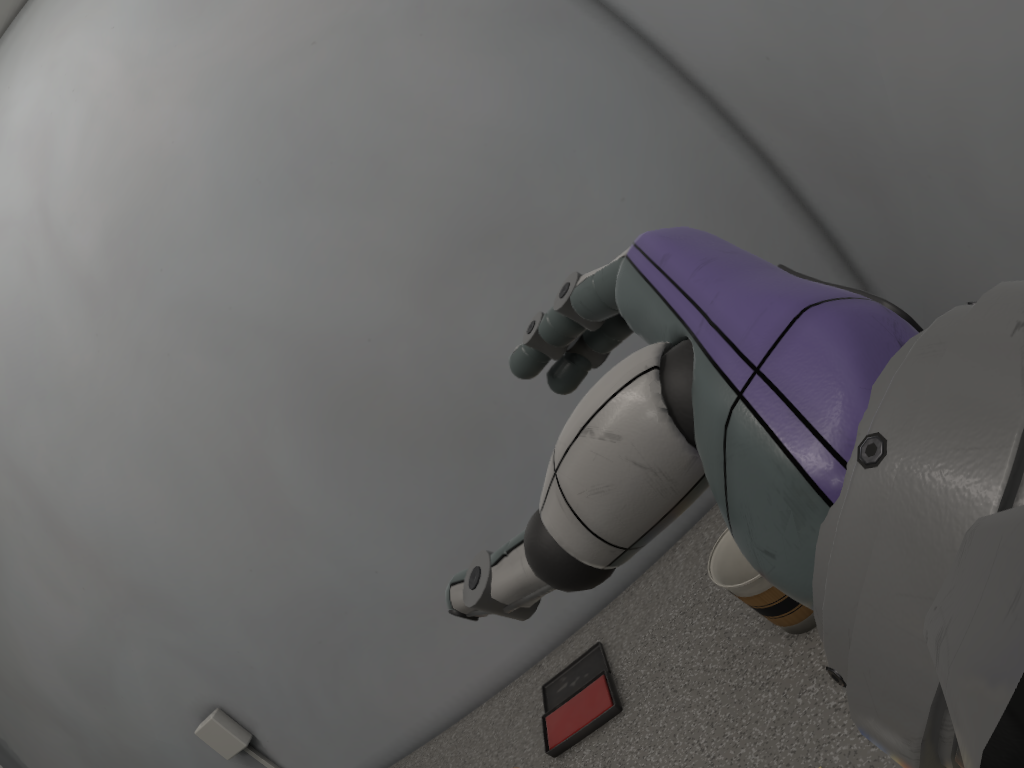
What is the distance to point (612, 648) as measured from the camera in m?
0.627

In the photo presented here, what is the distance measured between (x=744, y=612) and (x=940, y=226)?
497 mm

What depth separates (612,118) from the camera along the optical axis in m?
0.650

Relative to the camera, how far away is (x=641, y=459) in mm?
88

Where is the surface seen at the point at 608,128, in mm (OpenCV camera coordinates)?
(132, -348, 651)

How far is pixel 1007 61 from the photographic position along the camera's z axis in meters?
0.228

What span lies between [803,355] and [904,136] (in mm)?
568

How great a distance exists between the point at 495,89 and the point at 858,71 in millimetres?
462

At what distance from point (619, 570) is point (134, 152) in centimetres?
100.0

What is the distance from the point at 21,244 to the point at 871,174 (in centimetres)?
133.8

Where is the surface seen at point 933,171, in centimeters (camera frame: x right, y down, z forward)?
(44.9, -22.6, 40.1)

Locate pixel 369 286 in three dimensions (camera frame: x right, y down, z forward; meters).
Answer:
(-0.188, -0.129, 0.670)

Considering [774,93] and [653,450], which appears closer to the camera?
[653,450]

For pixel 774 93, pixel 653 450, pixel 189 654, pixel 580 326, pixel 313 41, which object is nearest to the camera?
pixel 653 450

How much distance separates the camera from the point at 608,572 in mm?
108

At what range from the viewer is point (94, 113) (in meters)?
0.621

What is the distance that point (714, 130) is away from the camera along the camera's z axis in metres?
0.653

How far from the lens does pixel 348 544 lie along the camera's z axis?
2.328 feet

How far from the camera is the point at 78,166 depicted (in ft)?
2.070

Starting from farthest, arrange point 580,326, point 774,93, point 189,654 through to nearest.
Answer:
point 189,654
point 774,93
point 580,326

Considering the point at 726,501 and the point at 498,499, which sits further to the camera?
the point at 498,499

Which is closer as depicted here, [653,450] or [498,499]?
[653,450]

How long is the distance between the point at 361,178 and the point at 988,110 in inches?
28.61
